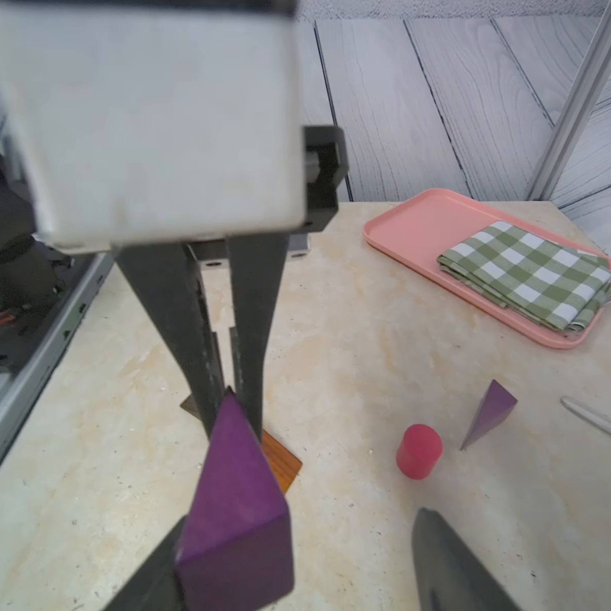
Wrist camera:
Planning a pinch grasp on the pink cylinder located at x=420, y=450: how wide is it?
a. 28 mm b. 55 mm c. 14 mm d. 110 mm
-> a
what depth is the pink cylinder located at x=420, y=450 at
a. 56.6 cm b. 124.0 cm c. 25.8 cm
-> c
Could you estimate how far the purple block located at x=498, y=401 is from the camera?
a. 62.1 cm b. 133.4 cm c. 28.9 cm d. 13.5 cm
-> c
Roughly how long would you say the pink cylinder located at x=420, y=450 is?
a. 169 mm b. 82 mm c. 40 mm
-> c
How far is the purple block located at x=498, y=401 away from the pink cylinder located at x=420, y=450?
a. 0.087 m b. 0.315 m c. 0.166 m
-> a
